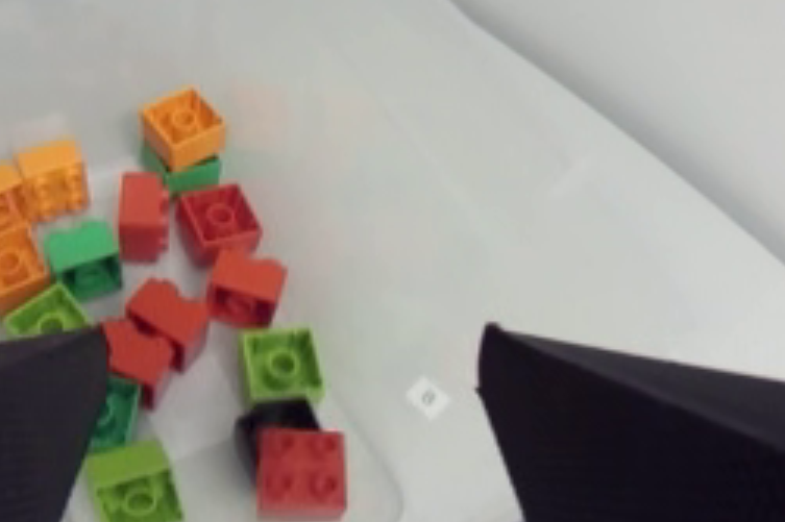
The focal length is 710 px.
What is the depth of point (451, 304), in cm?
22.8
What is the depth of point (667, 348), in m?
0.151
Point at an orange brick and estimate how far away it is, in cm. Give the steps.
Position in the image: (182, 120)
Endpoints: (147, 144), (216, 115)
Apparent size = sqrt((216 - 147)^2 + (144 - 115)^2) = 75 px
Actual size: about 3.7 cm
Depth = focal length * actual size / apparent size = 710 * 3.7 / 75 = 35.0 cm
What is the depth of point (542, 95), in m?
0.487
